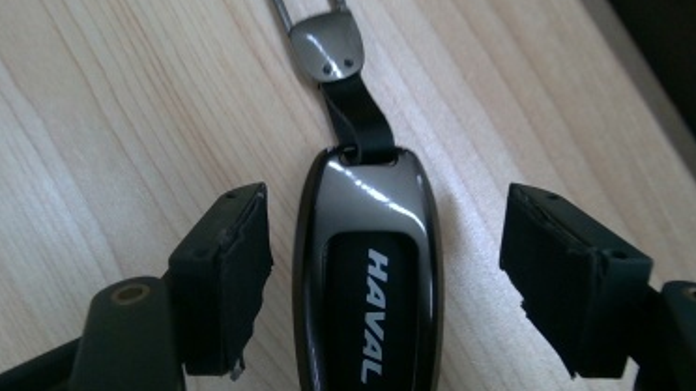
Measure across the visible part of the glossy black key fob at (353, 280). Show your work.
Physical size ≈ 3.9 cm
Edges: (294, 280), (440, 280)
Apparent size = 440 − 294 = 146 px
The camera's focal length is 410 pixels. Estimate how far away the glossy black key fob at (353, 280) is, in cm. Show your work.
Depth = focal length × physical size / apparent size = 410 × 3.9 / 146 = 11.0 cm
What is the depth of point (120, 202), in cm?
12.3
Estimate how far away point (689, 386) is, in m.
0.051
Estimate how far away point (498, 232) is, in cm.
12.8
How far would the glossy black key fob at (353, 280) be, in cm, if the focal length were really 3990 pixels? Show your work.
Depth = focal length × physical size / apparent size = 3990 × 3.9 / 146 = 106.6 cm
